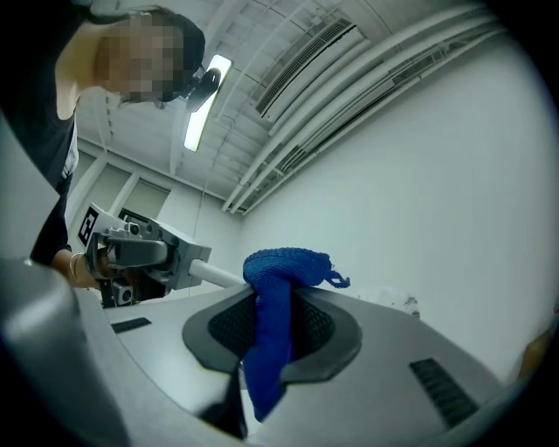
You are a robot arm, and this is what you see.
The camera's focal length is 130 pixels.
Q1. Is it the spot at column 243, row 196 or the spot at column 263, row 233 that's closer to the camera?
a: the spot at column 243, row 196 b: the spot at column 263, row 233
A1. b: the spot at column 263, row 233

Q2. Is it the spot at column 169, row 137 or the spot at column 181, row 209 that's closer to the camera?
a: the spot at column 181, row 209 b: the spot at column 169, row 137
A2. b: the spot at column 169, row 137

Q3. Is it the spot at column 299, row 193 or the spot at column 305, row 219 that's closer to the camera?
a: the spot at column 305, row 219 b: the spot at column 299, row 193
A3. a: the spot at column 305, row 219

